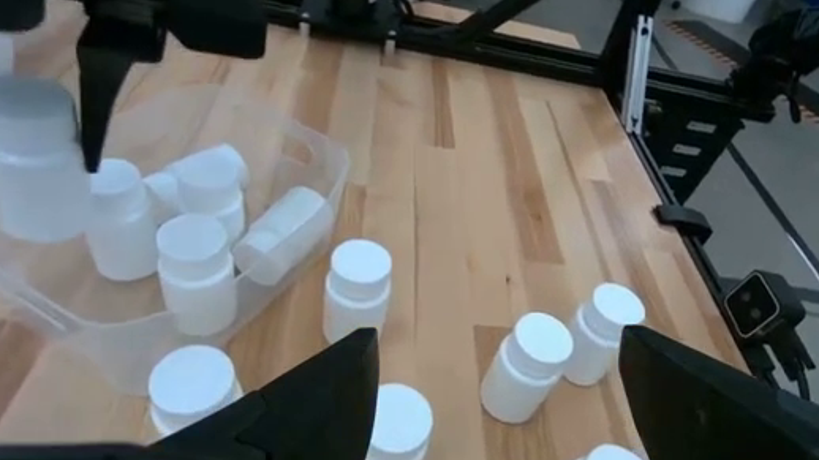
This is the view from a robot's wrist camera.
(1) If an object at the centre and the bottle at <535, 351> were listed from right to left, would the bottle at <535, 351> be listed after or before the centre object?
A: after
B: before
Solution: B
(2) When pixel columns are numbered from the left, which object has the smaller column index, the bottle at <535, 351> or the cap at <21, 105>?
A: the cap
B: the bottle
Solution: A
